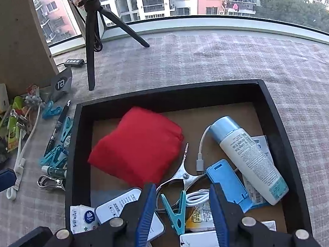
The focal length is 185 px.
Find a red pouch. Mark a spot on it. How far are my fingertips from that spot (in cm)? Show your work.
Where the fingertips would meet: pixel (183, 190), depth ≈ 12.9 cm
Red pouch: pixel (134, 152), depth ≈ 22.8 cm
Forward = object depth - fingertip depth = 22.8 - 12.9 = 9.9 cm
Right of the fingertips ≈ -6.2 cm
Down from the fingertips ≈ -2.0 cm
Straight-line distance = √(forward² + right² + down²) = √(9.9² + (-6.2)² + (-2.0)²) = 11.9 cm
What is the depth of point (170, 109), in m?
0.305
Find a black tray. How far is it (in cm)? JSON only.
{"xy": [170, 92], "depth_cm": 27.8}
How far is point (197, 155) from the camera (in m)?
0.273
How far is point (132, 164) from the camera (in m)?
0.221
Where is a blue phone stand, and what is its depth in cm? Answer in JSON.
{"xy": [227, 182], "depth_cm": 23.2}
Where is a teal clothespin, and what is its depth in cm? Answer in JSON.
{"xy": [181, 214], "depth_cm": 20.7}
